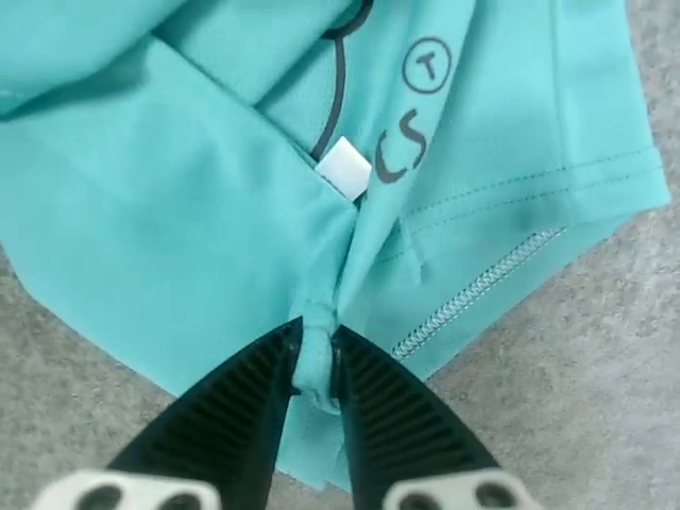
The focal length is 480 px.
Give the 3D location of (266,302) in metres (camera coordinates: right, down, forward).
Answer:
(-0.025, 0.014, 0.140)

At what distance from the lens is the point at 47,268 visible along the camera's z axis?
0.417 feet

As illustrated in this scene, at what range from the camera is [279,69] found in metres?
0.122

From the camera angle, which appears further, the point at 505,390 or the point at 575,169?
the point at 505,390

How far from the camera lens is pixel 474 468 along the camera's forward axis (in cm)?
8.3

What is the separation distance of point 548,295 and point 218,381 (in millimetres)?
121

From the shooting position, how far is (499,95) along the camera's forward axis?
5.13 inches

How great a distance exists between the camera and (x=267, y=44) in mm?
119

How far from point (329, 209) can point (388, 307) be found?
0.037m

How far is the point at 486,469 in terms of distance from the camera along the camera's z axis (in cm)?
8.1

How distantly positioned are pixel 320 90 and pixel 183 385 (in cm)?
9.3

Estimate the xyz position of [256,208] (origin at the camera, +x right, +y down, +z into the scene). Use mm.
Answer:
(-26, -13, 131)

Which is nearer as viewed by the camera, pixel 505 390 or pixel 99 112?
pixel 99 112

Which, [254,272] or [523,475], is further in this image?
[523,475]

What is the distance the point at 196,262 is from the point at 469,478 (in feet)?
0.299

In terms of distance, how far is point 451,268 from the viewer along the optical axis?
145 mm

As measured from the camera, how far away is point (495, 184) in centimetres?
13.7

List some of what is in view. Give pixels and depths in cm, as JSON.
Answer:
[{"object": "small white tag", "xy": [344, 168], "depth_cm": 13.0}]
